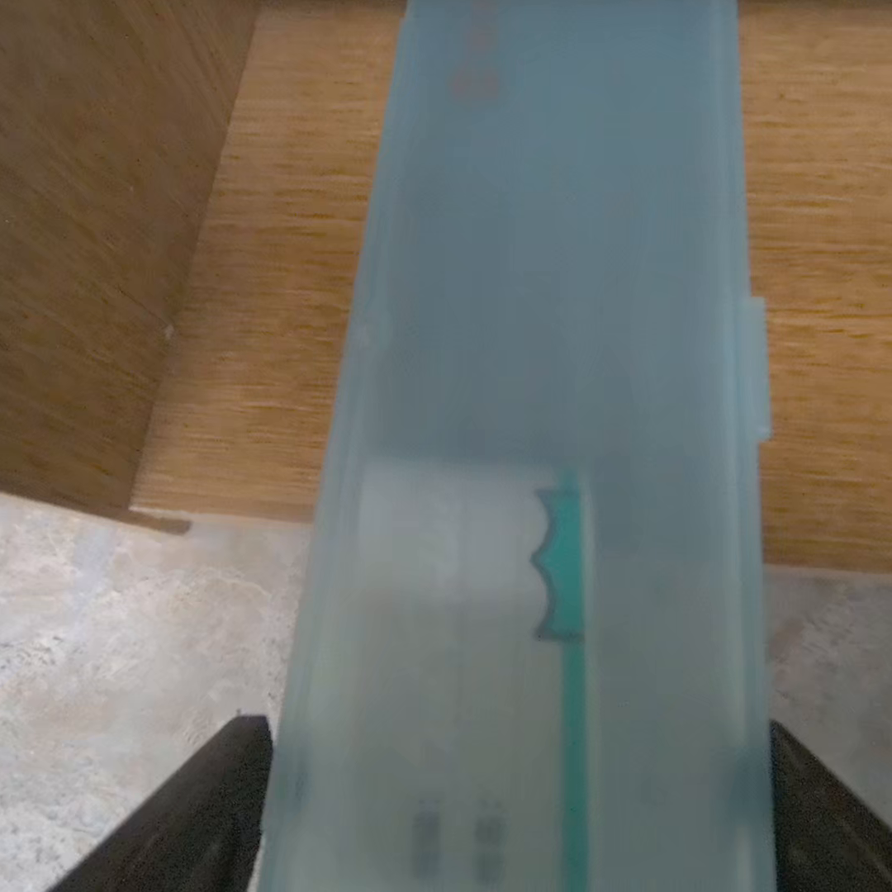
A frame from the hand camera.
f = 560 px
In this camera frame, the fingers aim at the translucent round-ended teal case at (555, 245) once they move up.
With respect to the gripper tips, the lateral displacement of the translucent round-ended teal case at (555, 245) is one centimetre right.
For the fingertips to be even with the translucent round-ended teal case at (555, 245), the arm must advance five centimetres.
